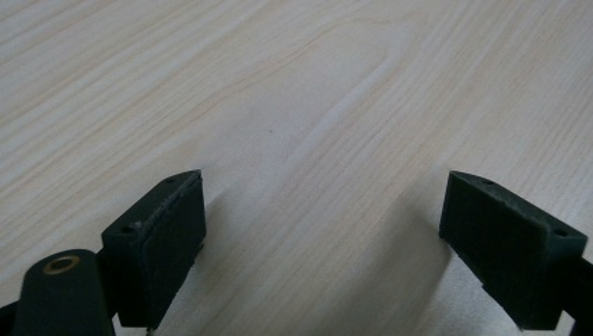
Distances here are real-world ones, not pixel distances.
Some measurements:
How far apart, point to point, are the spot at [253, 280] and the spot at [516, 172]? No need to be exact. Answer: 0.11 meters
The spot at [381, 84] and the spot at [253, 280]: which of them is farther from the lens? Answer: the spot at [381, 84]
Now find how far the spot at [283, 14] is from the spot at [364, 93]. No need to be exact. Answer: 0.06 meters
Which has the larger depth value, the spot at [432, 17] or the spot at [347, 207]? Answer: the spot at [432, 17]
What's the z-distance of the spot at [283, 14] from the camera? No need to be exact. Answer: 0.14 meters
